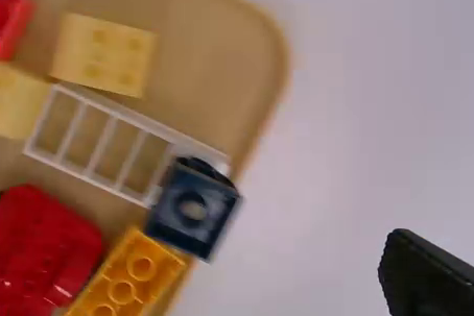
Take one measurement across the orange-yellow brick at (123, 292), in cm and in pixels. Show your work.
Actual span: about 3.3 cm
Edge pixels: (97, 273), (147, 310)
Span in the image = sqrt((147 - 97)^2 + (310 - 273)^2) = 62 px
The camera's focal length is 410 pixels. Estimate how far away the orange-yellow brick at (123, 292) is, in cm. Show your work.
Distance = focal length * actual span / span in the image = 410 * 3.3 / 62 = 21.8 cm
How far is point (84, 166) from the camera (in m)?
0.221
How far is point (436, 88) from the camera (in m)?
0.226
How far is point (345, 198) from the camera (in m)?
0.232
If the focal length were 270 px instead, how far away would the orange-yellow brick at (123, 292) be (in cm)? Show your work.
Distance = focal length * actual span / span in the image = 270 * 3.3 / 62 = 14.4 cm
